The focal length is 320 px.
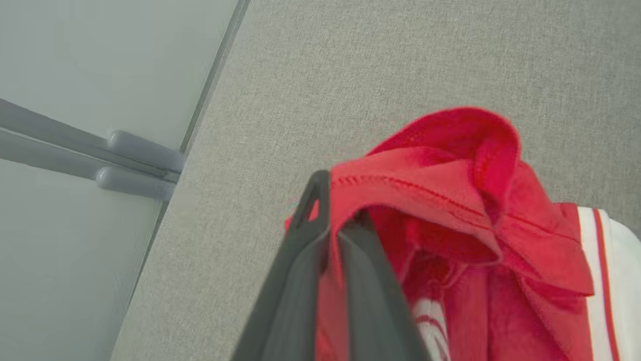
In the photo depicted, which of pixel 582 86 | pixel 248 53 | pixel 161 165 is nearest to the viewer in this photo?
pixel 582 86

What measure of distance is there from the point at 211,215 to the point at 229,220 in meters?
0.017

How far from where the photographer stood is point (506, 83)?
0.233m

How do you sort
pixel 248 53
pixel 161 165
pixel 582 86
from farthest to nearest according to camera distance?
pixel 161 165
pixel 248 53
pixel 582 86

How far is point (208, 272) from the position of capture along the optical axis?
25.1cm

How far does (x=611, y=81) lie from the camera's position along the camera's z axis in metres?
0.215

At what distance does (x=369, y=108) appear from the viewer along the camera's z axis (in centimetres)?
26.7

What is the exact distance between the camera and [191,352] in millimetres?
235

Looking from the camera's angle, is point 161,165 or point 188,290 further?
point 161,165

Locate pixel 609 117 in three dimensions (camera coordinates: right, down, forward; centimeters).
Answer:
(19.7, -4.2, 21.0)

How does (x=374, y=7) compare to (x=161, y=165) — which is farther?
(x=161, y=165)

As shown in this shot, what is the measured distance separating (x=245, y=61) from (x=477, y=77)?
212 millimetres

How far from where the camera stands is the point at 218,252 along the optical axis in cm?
25.5

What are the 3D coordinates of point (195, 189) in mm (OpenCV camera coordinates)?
(-107, 8, 276)

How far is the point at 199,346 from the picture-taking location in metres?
0.236

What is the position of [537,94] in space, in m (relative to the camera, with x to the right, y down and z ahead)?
(0.156, -0.062, 0.225)

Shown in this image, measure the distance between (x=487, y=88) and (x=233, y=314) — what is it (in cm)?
25.1

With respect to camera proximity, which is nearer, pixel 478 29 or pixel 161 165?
pixel 478 29

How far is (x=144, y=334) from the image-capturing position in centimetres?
24.6

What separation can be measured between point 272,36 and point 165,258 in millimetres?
227

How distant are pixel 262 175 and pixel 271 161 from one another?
0.047 feet

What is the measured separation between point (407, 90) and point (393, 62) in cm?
3.0

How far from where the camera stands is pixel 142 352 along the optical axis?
243mm
